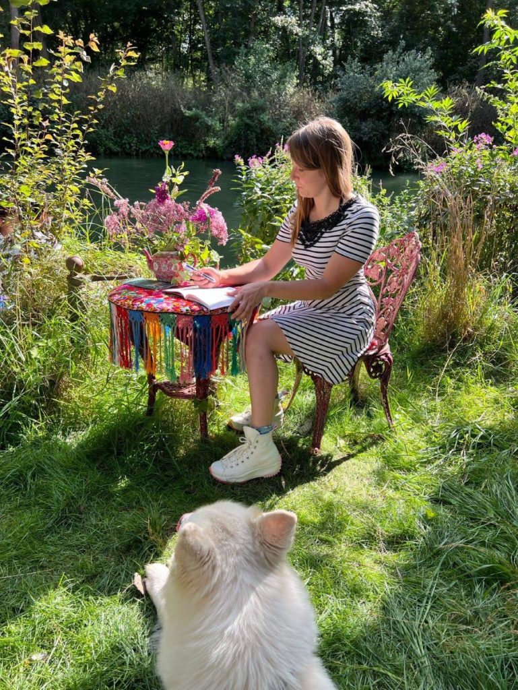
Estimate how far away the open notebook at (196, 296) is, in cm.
238.7
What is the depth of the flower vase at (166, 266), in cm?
256.2
